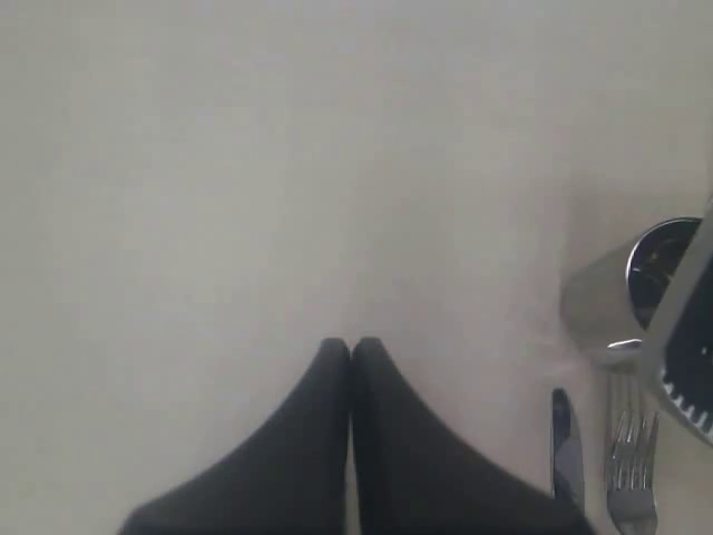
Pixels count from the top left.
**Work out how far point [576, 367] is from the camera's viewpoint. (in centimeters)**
It's 31.6 cm away.

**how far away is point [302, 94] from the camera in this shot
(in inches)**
That's 14.5 in.

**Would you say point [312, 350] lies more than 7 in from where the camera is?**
yes

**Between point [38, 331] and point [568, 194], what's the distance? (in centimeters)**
I'd say 32.9 cm.

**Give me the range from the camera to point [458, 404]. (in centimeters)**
I'd say 30.9 cm.

